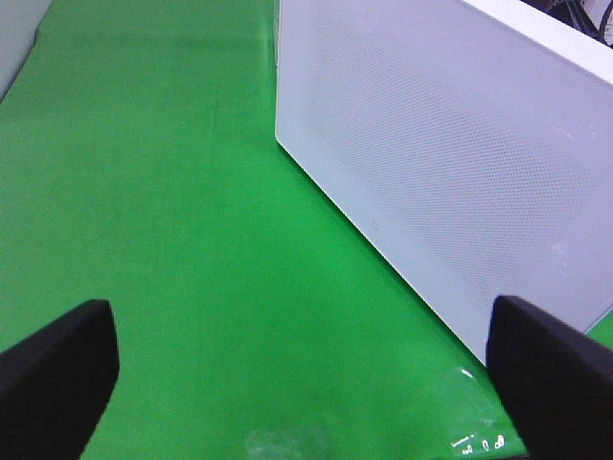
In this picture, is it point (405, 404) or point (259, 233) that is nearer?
point (405, 404)

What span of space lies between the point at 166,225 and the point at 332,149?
177mm

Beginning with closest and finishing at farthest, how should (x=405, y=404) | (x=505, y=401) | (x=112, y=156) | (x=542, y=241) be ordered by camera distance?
(x=505, y=401) → (x=542, y=241) → (x=405, y=404) → (x=112, y=156)

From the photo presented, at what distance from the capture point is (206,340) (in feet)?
1.251

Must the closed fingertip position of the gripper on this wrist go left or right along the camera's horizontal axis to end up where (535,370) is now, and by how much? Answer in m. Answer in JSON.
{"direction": "right", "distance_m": 0.049}

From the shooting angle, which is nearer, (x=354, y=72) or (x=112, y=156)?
(x=354, y=72)

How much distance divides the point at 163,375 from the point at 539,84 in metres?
0.320

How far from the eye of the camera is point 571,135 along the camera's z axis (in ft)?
0.789

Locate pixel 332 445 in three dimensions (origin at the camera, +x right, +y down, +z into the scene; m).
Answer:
(0.020, 0.164, 0.330)

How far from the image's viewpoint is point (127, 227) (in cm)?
45.8

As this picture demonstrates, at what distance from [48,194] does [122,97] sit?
0.170 metres

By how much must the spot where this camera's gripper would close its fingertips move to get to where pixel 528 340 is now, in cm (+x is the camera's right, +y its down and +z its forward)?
(4.8, -0.3, -1.8)

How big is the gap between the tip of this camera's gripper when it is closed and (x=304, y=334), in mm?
274

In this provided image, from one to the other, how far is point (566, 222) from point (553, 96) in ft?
0.229

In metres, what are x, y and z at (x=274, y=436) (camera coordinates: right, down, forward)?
(-0.021, 0.159, 0.334)

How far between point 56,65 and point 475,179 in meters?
0.580

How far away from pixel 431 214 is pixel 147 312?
24.5cm

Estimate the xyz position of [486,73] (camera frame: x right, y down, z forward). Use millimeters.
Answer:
(103, -77, 270)

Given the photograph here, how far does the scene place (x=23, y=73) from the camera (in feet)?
2.051

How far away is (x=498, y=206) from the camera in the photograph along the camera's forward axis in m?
0.297

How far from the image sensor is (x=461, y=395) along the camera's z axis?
0.356m

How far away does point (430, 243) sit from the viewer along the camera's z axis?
36.8 cm

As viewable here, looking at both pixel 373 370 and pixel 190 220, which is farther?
pixel 190 220

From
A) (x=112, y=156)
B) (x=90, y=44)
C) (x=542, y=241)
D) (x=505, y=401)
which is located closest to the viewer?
(x=505, y=401)

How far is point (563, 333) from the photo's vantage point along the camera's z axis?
0.097 meters

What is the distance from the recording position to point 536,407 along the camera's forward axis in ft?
0.331

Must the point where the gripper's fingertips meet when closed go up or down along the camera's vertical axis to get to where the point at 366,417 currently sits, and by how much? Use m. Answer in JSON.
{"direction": "down", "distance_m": 0.119}
